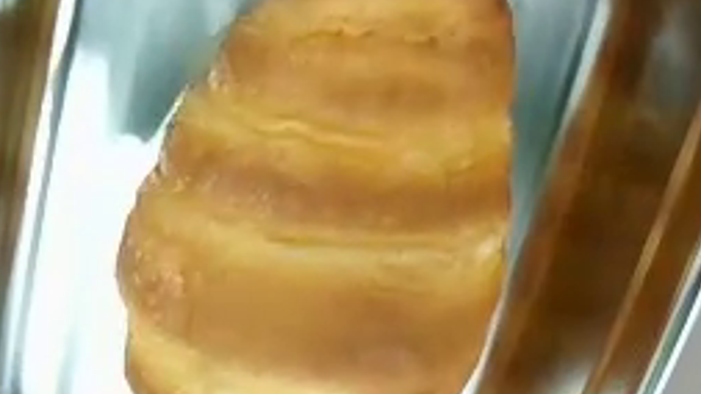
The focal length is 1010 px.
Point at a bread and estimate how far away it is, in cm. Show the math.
Location: (314, 240)
Edge pixels: (164, 146), (496, 298)
Span in the image = sqrt((496 - 164)**2 + (298 - 146)**2) = 365 px
True span ~ 6.2 cm
Depth = focal length * true span / span in the image = 1010 * 6.2 / 365 = 17.2 cm
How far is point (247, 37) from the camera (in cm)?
16.9
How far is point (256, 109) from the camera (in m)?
0.164
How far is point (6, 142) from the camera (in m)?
0.189
